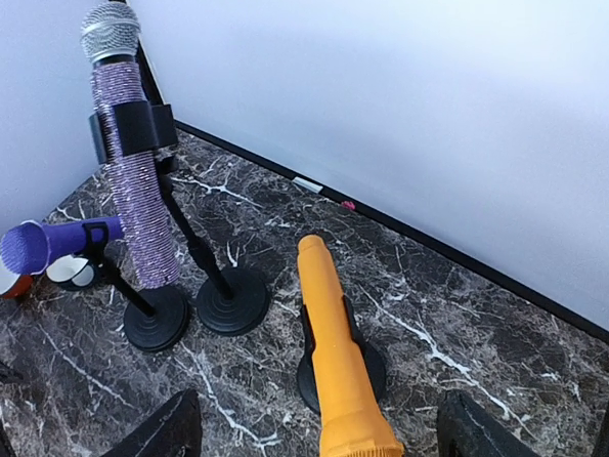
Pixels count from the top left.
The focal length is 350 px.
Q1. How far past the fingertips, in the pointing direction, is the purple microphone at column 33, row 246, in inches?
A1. Around 5.5 inches.

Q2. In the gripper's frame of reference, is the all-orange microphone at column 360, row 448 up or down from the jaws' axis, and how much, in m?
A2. 0.075 meters down.

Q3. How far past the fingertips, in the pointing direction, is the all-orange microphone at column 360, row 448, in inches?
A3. Around 1.2 inches.

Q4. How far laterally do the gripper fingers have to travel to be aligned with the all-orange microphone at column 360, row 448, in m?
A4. 0.021 meters to the right.

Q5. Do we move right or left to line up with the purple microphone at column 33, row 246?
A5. Left.

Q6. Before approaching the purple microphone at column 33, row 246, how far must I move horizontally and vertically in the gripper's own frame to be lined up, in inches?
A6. 9.6 inches to the left and 0.8 inches down.

